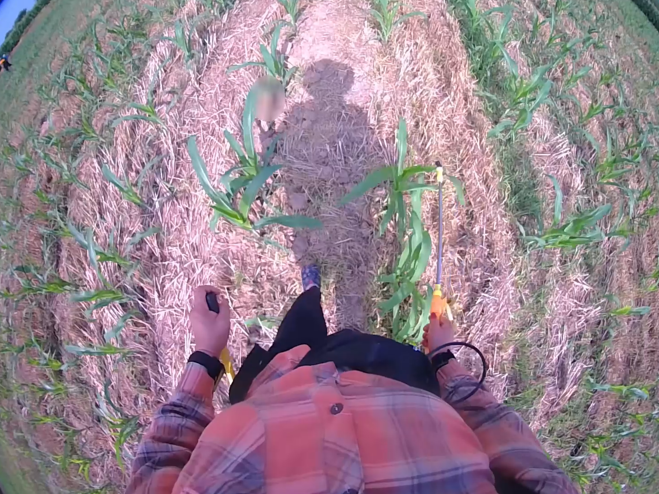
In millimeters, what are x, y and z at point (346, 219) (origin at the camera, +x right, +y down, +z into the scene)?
(76, -128, 1274)

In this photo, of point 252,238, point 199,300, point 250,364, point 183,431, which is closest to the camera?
point 183,431

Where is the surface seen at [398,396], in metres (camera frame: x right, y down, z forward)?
(0.068, 0.149, 0.242)

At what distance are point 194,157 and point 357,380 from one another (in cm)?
91.0

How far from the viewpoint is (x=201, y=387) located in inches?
14.02

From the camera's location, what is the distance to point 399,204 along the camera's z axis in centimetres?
110.5

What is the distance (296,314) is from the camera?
0.847m

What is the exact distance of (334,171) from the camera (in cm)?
127.0

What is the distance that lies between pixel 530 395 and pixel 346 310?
3.758 ft

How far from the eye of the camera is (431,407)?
0.753 feet

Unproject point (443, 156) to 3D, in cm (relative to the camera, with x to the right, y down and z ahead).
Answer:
(58.7, -47.7, 130.5)

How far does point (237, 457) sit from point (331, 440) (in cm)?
7.7

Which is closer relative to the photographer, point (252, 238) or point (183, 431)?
point (183, 431)

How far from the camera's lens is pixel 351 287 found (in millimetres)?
1220

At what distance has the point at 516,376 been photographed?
3.649ft

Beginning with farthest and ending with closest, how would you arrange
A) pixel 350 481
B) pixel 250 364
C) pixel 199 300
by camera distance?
1. pixel 250 364
2. pixel 199 300
3. pixel 350 481

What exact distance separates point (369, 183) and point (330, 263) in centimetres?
41.9

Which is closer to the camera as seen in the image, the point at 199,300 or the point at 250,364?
the point at 199,300

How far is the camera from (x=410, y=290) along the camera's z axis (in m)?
0.999

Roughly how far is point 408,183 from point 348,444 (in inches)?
40.46

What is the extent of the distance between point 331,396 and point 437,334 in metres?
0.395

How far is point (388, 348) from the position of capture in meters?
0.360

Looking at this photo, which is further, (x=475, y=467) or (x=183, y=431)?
(x=183, y=431)
